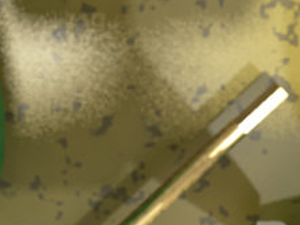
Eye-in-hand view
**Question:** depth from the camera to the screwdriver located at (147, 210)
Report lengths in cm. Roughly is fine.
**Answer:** Its depth is about 9 centimetres.

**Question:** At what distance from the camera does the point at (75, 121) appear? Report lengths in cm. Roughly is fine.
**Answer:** Estimated at 9 centimetres.

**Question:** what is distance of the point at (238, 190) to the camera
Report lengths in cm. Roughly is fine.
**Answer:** Around 10 centimetres.

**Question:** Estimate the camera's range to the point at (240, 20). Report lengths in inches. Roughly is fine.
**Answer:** About 4 inches from the camera.

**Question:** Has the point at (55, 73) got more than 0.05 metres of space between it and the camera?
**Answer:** yes

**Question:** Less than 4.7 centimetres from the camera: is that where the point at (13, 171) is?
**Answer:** no

